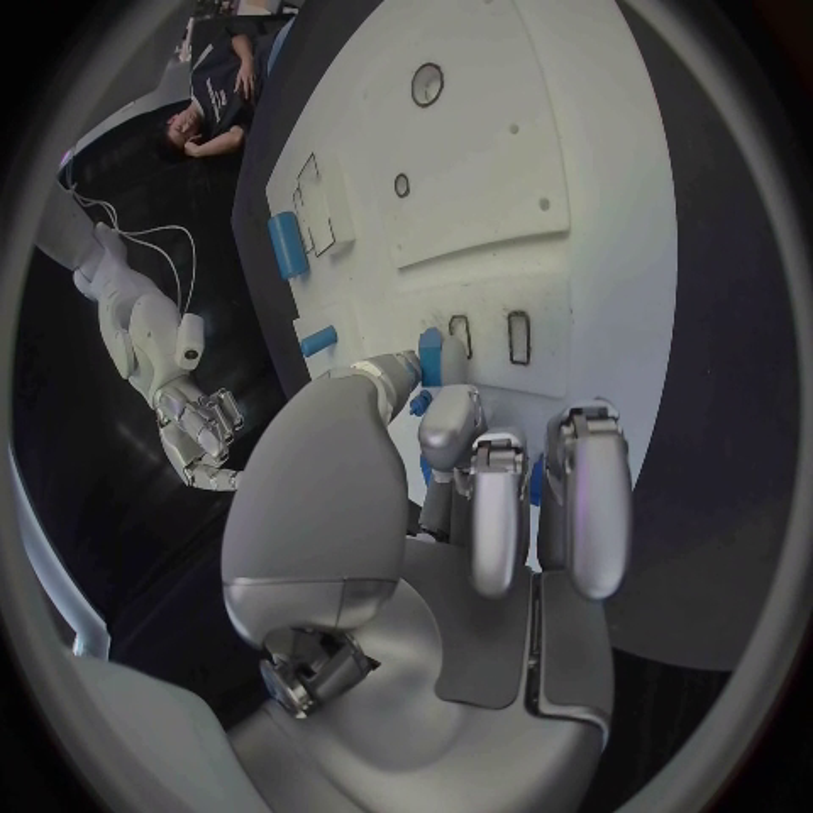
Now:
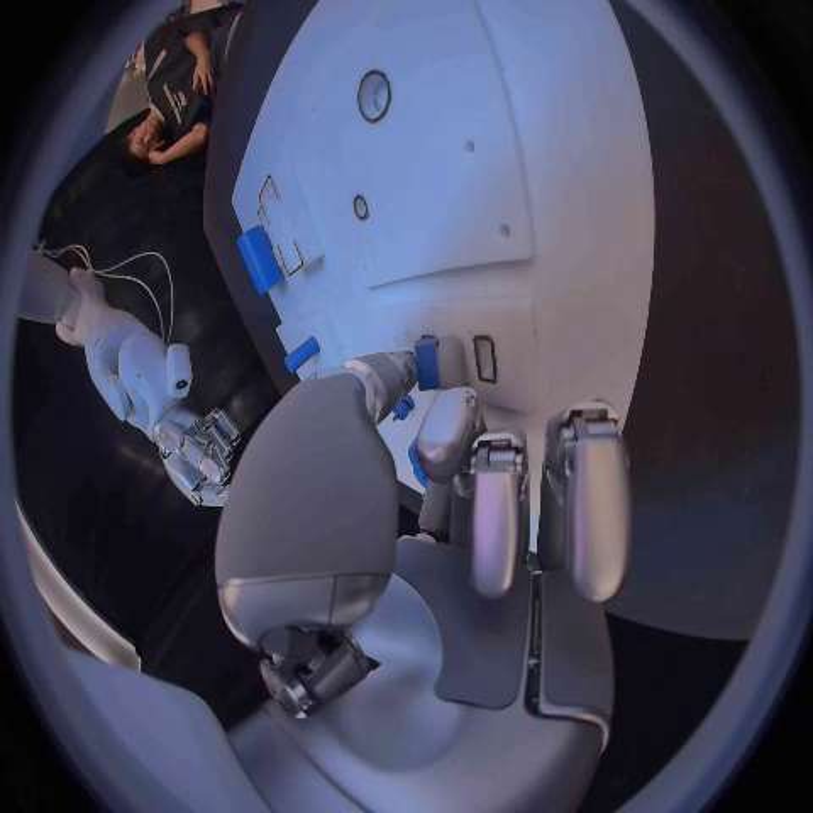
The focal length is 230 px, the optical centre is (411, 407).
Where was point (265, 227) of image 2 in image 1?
[297, 212]
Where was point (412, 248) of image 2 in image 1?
[451, 222]
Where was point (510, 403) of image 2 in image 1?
[542, 389]
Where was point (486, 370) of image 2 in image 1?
[519, 350]
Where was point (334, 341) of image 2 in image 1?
[353, 332]
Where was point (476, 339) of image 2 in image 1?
[511, 316]
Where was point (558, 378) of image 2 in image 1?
[592, 361]
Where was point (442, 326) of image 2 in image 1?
[476, 303]
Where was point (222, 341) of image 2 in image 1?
[234, 342]
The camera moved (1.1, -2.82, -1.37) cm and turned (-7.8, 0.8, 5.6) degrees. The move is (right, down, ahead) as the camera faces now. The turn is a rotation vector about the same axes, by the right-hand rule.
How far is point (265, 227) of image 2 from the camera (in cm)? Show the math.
Match in image 1: (297, 212)
Lens distortion: too large to triangulate
Depth by eye: about 17.9 cm
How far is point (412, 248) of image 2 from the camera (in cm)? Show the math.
Match in image 1: (451, 222)
Lens distortion: too large to triangulate
Depth by eye: about 11.0 cm
